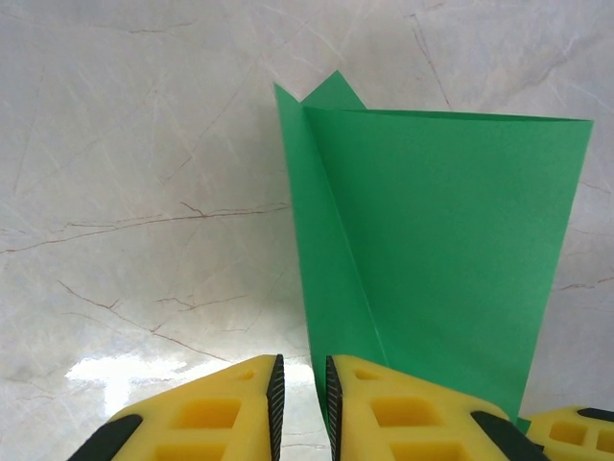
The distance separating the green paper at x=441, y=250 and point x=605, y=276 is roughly 0.111 metres.
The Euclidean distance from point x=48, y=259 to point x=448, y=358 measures 0.118 metres.
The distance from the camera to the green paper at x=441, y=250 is 0.094 metres.
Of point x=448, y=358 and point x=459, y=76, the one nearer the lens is point x=448, y=358.
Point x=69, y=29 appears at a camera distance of 0.100 metres.
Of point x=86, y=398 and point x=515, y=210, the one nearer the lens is point x=515, y=210.
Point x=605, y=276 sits 0.155 metres from the camera.
